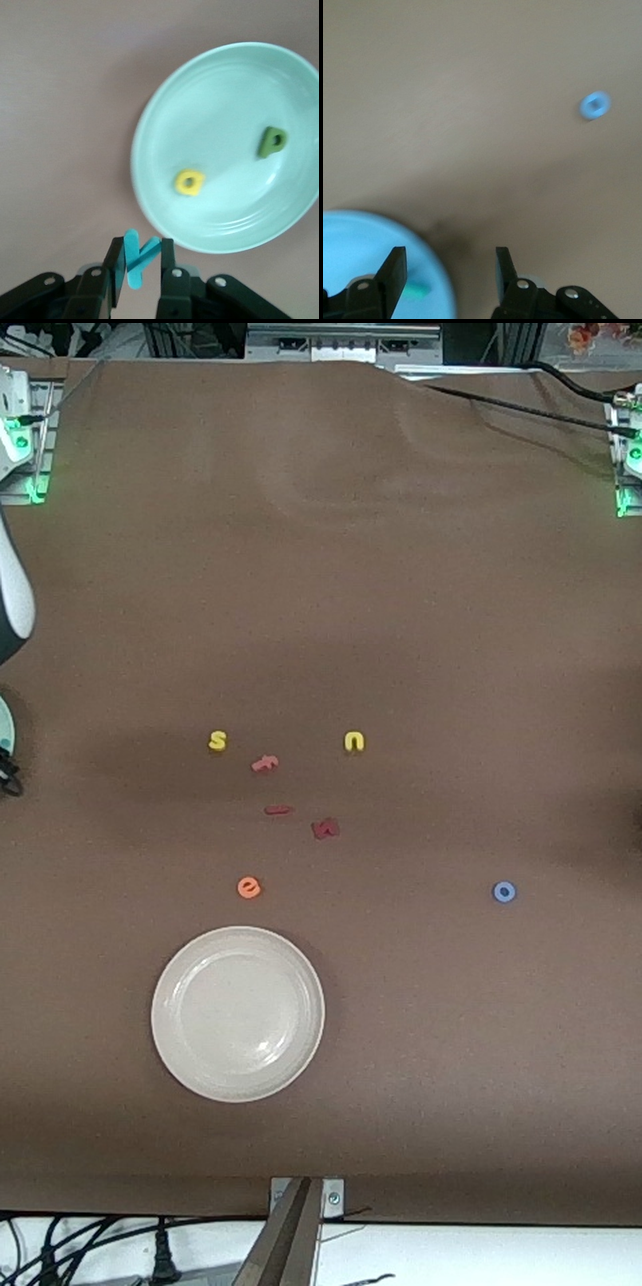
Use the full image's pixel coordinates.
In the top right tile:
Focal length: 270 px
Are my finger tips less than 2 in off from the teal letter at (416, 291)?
nope
